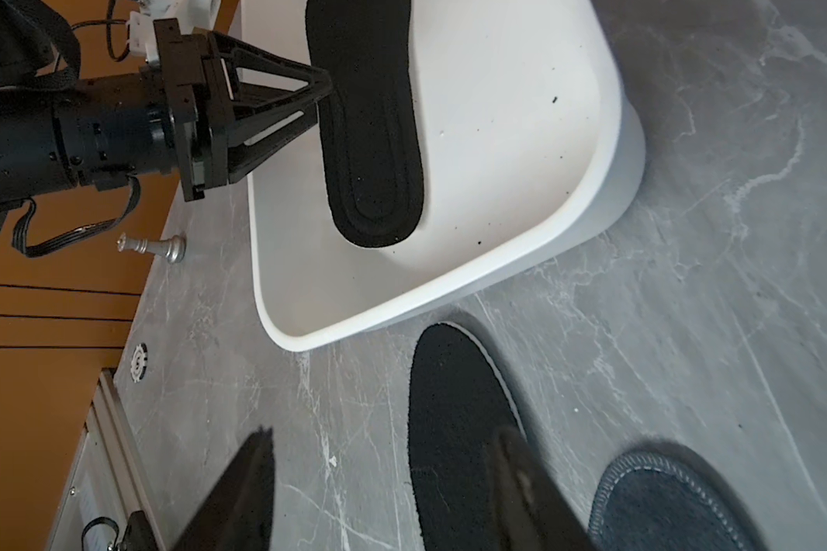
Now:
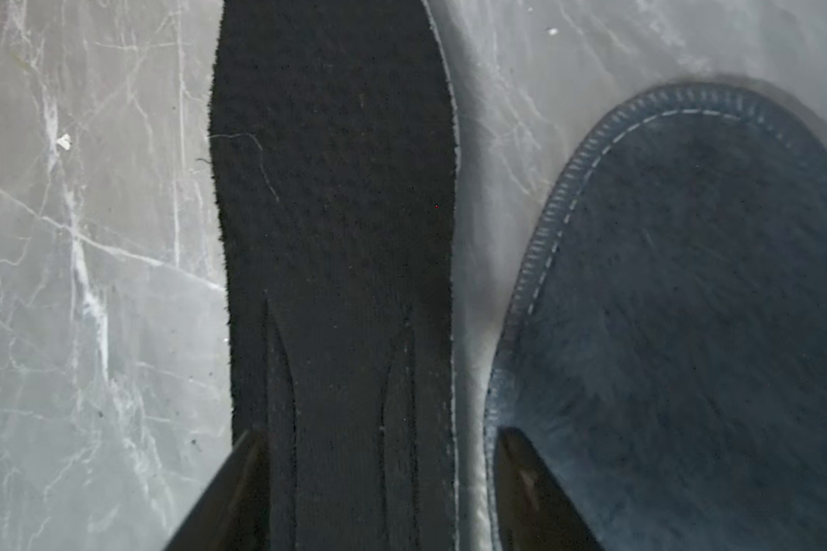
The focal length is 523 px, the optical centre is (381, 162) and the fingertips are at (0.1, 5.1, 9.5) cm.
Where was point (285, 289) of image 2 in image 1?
out of view
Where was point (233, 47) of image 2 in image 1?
[416, 411]
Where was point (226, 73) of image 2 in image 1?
[414, 427]
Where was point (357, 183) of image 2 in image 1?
[489, 500]
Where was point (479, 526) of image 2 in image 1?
out of view
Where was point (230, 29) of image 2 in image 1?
[414, 401]
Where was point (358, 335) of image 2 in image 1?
out of view
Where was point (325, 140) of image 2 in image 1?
[469, 472]
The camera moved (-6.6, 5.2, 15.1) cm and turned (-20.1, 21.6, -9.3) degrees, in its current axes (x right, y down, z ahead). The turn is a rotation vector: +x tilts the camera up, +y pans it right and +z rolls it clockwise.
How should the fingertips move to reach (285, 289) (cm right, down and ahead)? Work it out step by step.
Same point in image 1: out of view, so can't triangulate
Estimated depth ≈ 15.6 cm
Right of the camera ≈ -2.9 cm
Down from the camera ≈ 3.6 cm
Offset = (right, down, depth) - fingertips = (-2.9, 3.6, 15.6) - (0.1, 5.1, 9.5) = (-3.0, -1.5, 6.1) cm
Would the fingertips close on that exact spot? no
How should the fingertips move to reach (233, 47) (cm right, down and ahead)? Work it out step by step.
Same point in image 1: (416, 411)
Lens distortion: small, but non-square pixels can throw off triangulation
Estimated depth ≈ 16.7 cm
Right of the camera ≈ -4.7 cm
Down from the camera ≈ -3.4 cm
Offset = (right, down, depth) - fingertips = (-4.7, -3.4, 16.7) - (0.1, 5.1, 9.5) = (-4.8, -8.5, 7.2) cm
Would the fingertips close on that exact spot? no
